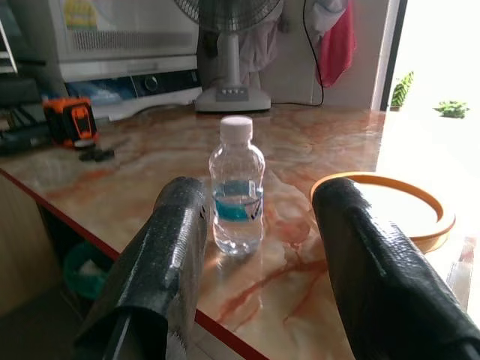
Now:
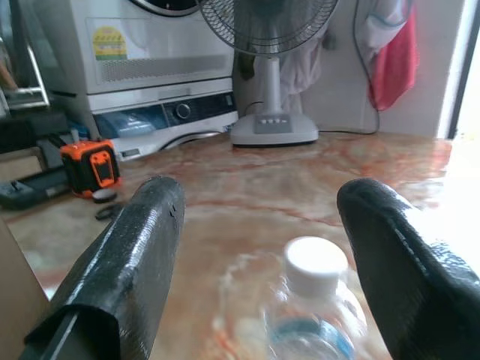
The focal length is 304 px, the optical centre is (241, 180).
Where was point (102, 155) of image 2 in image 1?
[81, 110]
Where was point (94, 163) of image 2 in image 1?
[74, 117]
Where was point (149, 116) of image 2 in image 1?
[119, 87]
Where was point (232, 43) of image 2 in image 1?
[196, 20]
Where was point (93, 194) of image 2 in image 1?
[74, 143]
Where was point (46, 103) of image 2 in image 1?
[15, 70]
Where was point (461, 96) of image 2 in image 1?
[390, 76]
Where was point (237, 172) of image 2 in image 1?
[200, 130]
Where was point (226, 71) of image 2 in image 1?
[191, 49]
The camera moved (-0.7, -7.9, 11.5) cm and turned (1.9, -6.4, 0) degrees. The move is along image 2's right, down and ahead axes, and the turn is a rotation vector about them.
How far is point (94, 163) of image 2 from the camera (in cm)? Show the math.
In image 1: (74, 117)
Lens distortion: small
Corrected for the turn = (74, 117) rotated by (-1.9, 6.4, 0) degrees = (117, 130)
Disparity in y = 130 - 163 = -33 px
Pixels from centre = 130 - 180 = -50 px
Depth = (focal length * move down - pixels from centre * move ahead) / disparity = (304 * (-7.9) - (-50) * 11.5) / (-33) = (-2401.6 - (-575)) / (-33) = -1826.6 / (-33) = 55.4 cm
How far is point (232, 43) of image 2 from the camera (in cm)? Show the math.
In image 1: (196, 20)
Lens distortion: small
Corrected for the turn = (196, 20) rotated by (-1.9, 6.4, 0) degrees = (231, 34)
Disparity in y = 34 - 43 = -9 px, too small to triangulate
Depth ~ 75.0 cm
